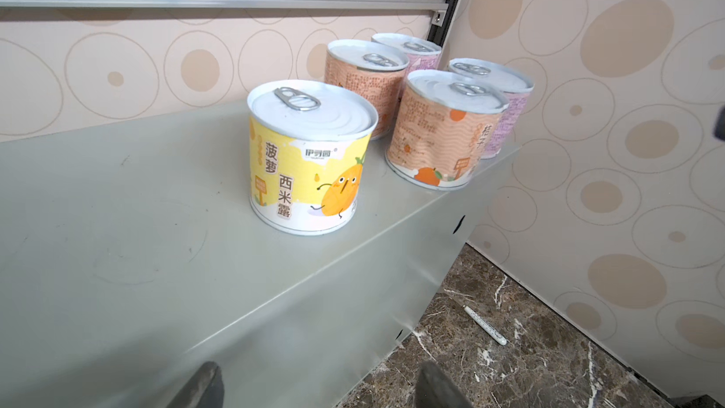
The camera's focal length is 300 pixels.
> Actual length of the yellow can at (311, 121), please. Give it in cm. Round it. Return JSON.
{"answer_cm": 9}
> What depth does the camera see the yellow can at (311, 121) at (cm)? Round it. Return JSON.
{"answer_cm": 16}
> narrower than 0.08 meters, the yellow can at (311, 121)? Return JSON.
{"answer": true}
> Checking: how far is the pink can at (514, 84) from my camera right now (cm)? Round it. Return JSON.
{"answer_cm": 25}
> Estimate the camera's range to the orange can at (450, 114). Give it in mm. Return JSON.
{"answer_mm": 199}
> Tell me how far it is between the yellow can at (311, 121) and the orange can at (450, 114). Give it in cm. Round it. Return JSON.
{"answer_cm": 10}
